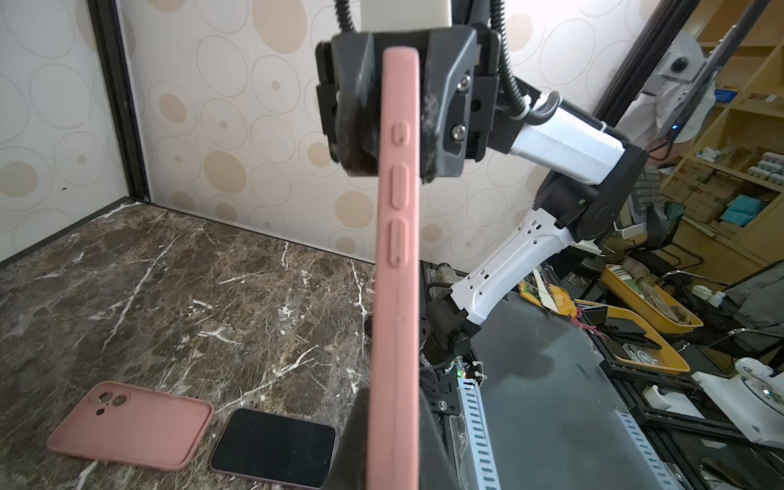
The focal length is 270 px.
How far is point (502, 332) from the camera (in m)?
0.677
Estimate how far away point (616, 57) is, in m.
0.553
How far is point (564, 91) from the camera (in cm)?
58.6
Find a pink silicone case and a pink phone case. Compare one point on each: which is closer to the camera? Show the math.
Pink silicone case: at (393, 422), depth: about 5.9 cm
Pink phone case: at (148, 431), depth: about 34.3 cm
Depths: 5.9 < 34.3
Answer: pink silicone case
